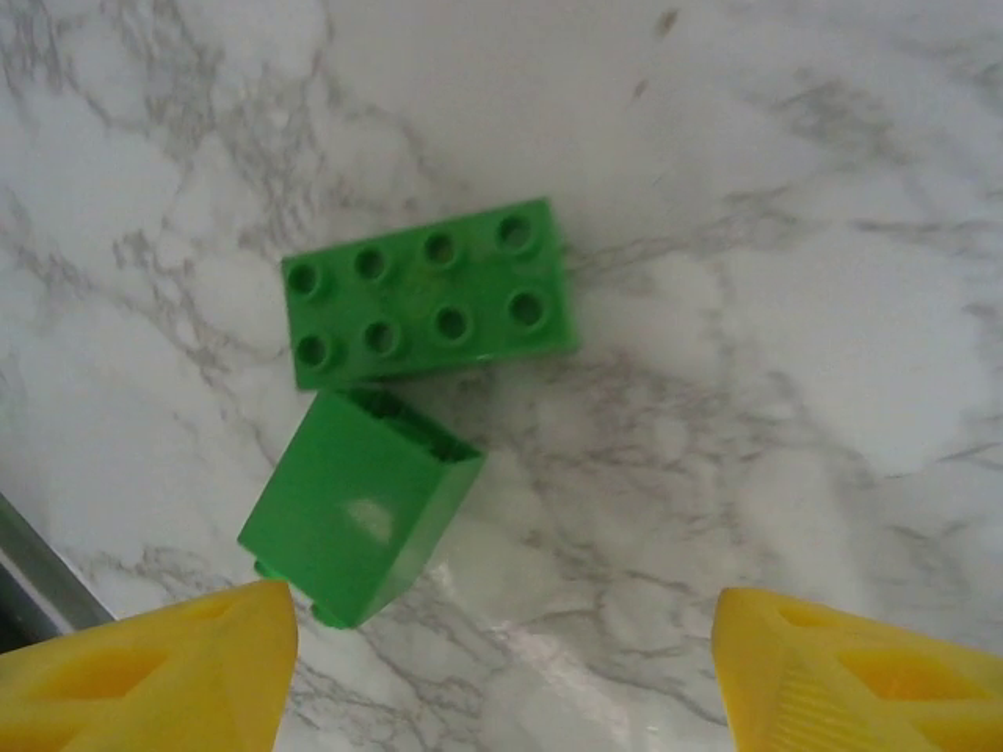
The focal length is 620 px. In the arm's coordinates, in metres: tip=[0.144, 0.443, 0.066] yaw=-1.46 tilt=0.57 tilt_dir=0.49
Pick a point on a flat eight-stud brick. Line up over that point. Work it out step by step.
Flat eight-stud brick: at (423, 306)
Spot straight below the gripper: (557, 555)
Offset right in the picture ≈ -0.025 m
Offset up in the picture ≈ 0.055 m
Picture right, in the arm's axes = (cos(yaw), sin(yaw)) = (cos(-1.46), sin(-1.46)) = (0.111, -0.994)
Picture up, in the arm's axes = (-sin(yaw), cos(yaw)) = (0.994, 0.111)
Move = offset right × picture right + offset up × picture up = -0.025 × (0.111, -0.994) + 0.055 × (0.994, 0.111) = (0.052, 0.031) m
Target = tip + move = (0.144, 0.443) + (0.052, 0.031) = (0.196, 0.474) m
Length of the move = √(0.052² + 0.031²) = 0.061 m
Lined up before the move (within 0.02 m)? 0.061 ≥ 0.02, so no
